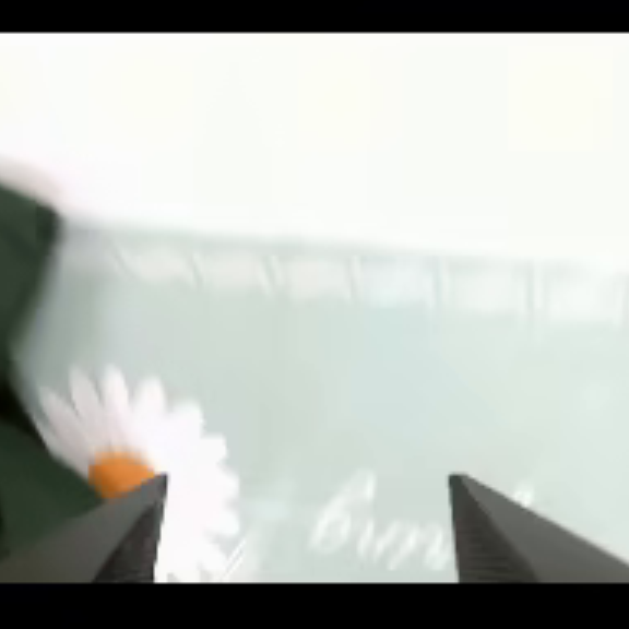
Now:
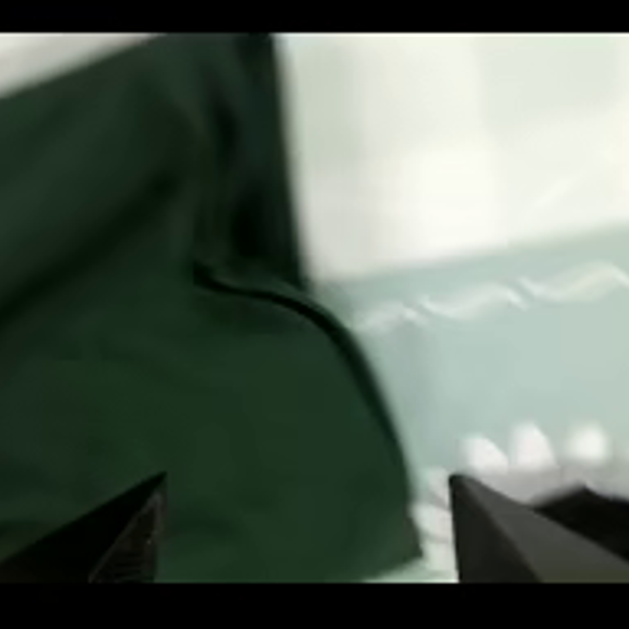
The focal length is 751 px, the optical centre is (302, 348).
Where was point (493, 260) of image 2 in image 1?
out of view
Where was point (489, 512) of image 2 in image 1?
on the gripper
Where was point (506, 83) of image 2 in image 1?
out of view
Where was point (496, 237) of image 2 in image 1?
out of view
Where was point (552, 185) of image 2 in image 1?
out of view
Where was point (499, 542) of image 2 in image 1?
on the gripper
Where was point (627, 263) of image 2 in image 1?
out of view
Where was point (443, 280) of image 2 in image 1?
out of view
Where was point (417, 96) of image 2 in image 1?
out of view
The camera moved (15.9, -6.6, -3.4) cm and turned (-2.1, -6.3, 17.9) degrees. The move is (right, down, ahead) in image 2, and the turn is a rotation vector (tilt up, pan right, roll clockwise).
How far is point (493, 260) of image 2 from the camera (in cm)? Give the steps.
Match in image 1: out of view, so can't triangulate
Depth ≈ 28.2 cm
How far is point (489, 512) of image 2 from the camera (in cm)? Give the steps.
Match in image 1: it moves with the camera, so can't triangulate
Depth ≈ 16.7 cm
